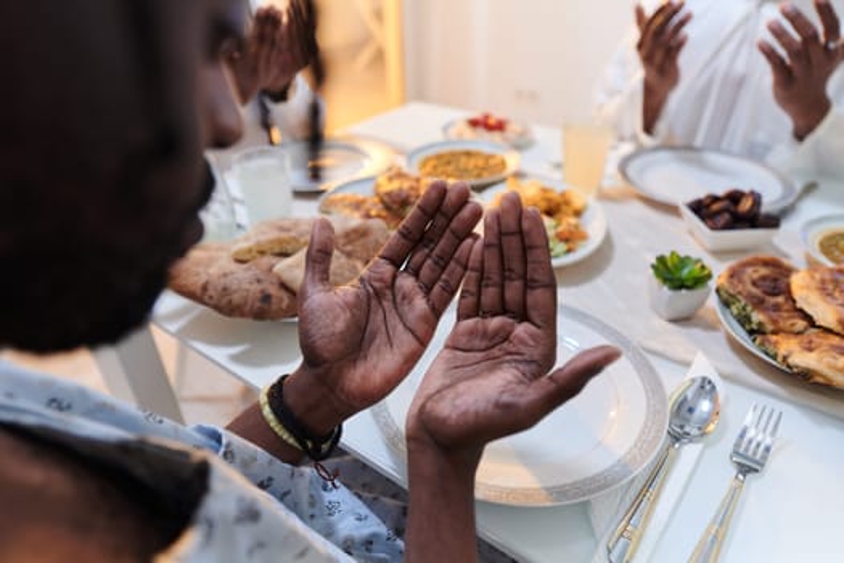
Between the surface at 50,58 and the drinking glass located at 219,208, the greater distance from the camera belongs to the drinking glass located at 219,208.
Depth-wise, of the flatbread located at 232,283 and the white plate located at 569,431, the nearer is the white plate.
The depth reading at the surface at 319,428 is 598 mm.
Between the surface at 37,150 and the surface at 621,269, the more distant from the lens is the surface at 621,269.
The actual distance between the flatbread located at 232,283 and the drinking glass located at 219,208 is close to 191 mm.
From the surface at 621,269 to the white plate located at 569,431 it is 280 mm.
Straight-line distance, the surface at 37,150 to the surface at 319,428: 359 mm.
